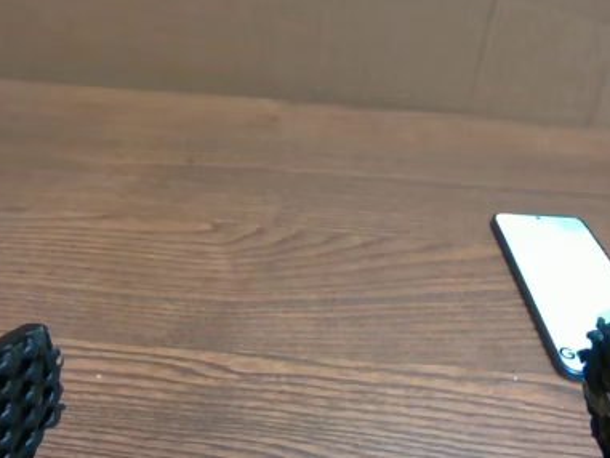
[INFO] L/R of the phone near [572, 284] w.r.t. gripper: right
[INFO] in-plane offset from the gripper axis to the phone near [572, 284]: 18.2 centimetres right; 15.5 centimetres down
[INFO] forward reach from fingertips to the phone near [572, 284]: 21.6 centimetres
